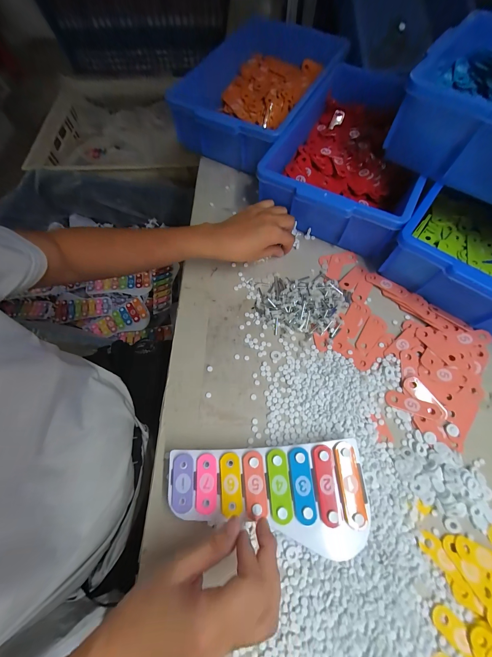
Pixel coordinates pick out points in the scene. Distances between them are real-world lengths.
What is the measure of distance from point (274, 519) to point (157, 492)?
0.15m

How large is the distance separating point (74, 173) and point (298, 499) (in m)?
1.18

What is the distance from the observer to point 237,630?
18.0cm

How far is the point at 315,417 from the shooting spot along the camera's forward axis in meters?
0.34

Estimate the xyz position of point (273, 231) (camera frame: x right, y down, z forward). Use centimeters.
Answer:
(4.2, -14.6, 37.3)

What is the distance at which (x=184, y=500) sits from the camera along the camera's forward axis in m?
0.28

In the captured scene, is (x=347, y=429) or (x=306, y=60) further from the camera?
(x=306, y=60)

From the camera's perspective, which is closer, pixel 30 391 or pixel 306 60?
pixel 30 391

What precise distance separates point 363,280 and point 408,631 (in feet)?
1.42

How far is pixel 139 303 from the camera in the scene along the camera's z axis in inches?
34.04

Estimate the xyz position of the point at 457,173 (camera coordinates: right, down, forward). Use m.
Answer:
(0.299, -0.218, 0.347)

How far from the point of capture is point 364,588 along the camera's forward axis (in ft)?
0.88

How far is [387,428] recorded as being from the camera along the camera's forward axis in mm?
334

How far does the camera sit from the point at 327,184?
45.0 centimetres

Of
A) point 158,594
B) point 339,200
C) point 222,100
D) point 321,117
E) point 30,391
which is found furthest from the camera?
point 222,100

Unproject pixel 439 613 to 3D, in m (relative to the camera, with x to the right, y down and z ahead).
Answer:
(0.209, 0.306, 0.265)

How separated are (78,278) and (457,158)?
0.57 metres

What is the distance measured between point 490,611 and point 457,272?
37.8 centimetres

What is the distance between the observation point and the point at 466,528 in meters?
0.29

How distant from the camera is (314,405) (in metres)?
0.34

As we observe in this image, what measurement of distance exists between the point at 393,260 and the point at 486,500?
331 millimetres

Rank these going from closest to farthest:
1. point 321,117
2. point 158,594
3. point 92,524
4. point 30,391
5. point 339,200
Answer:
1. point 158,594
2. point 30,391
3. point 92,524
4. point 339,200
5. point 321,117

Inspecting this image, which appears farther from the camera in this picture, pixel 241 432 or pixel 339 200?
pixel 339 200
